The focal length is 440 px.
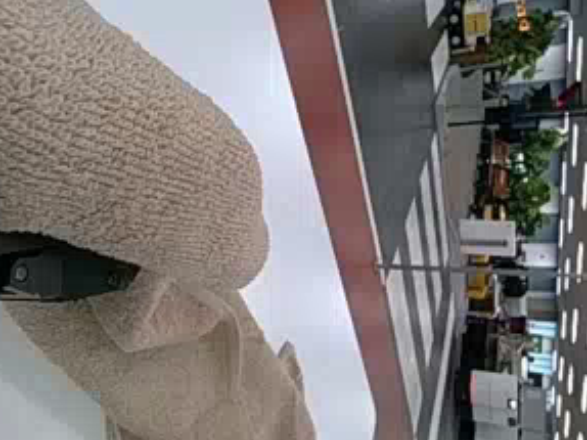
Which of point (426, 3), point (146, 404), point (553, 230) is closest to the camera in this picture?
point (146, 404)

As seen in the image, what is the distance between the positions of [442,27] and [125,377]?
7939mm

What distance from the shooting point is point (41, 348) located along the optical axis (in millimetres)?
262

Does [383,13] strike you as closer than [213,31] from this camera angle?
No

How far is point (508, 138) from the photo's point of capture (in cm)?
1138.7

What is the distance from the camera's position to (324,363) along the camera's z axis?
23.87 inches

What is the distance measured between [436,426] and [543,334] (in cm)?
525.5

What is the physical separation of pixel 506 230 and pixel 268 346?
7.425 metres

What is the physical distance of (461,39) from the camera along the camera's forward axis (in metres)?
7.888

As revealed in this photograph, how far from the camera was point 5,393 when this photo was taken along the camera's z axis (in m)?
0.246

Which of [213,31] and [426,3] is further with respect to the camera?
[426,3]

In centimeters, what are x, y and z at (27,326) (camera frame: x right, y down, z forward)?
(-15.0, 6.0, 25.4)

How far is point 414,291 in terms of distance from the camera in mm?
4953

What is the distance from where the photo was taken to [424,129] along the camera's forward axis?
5.573 meters

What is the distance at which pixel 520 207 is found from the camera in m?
9.719

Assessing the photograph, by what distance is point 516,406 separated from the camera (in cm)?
749.3

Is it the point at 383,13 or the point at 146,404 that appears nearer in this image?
the point at 146,404

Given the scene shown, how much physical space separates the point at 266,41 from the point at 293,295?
28.6cm

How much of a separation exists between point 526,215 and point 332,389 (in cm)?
1042.5

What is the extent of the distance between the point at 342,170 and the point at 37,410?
2.793m

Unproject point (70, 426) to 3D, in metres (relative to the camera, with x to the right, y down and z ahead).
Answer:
(-0.139, 0.129, 0.281)

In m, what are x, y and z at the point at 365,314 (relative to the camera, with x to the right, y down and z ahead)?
(0.550, 0.717, 3.389)

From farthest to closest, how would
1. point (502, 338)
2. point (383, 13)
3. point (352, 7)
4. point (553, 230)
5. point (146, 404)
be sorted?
point (553, 230), point (502, 338), point (383, 13), point (352, 7), point (146, 404)
